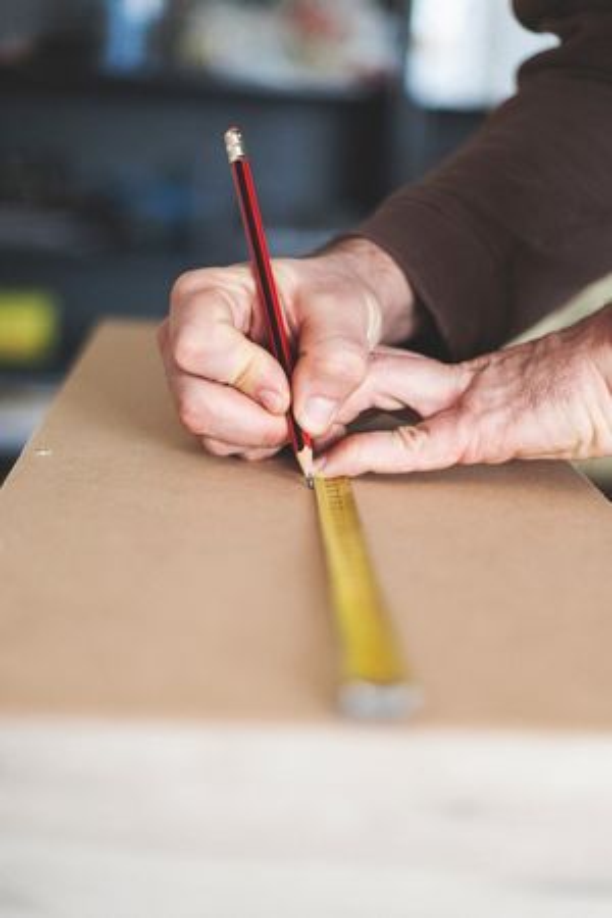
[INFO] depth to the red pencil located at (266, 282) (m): 0.857
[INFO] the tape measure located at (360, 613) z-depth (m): 0.645
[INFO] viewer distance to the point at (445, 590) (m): 0.686
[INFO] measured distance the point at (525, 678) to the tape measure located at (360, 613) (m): 0.062
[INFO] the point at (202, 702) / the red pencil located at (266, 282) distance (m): 0.302
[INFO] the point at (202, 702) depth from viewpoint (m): 0.600
